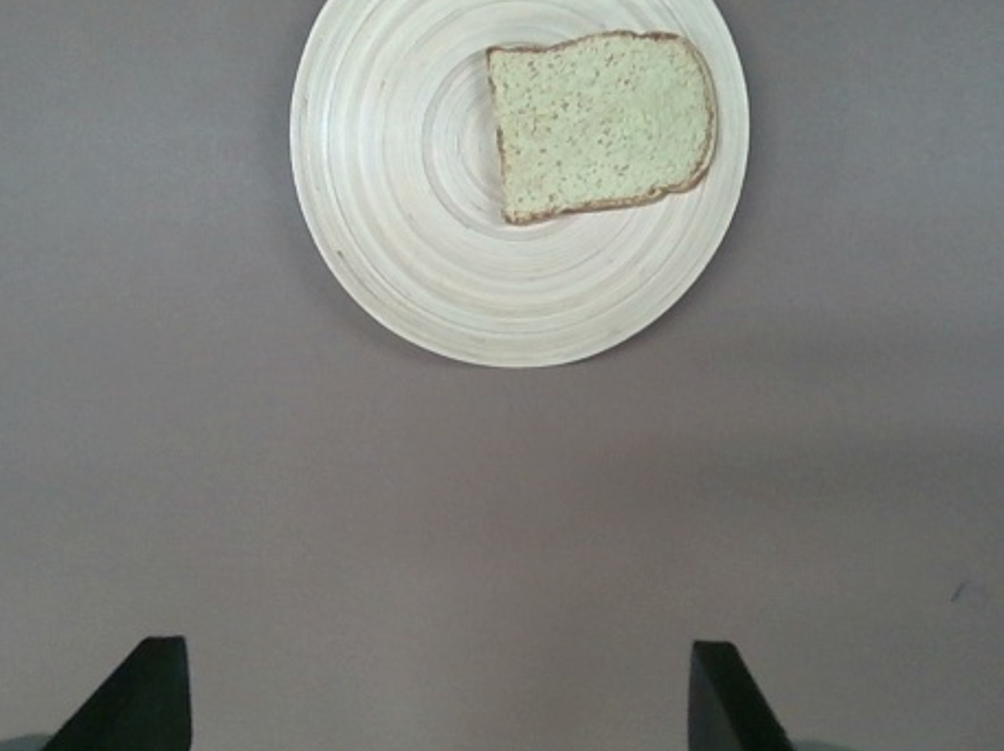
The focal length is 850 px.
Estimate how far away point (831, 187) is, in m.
0.594
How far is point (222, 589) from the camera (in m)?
0.659
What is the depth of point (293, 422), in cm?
63.6
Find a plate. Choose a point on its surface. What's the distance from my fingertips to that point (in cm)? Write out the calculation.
Where the fingertips would meet: at (439, 691), depth ~ 16.4 cm
Plate: at (394, 163), depth ~ 58.6 cm
Forward = object depth - fingertip depth = 58.6 - 16.4 = 42.2 cm
Right of the fingertips ~ -5.7 cm
Down from the fingertips ~ -20.4 cm
Straight-line distance = sqrt(forward**2 + right**2 + down**2) = sqrt(42.2**2 + (-5.7)**2 + (-20.4)**2) = 47.2 cm
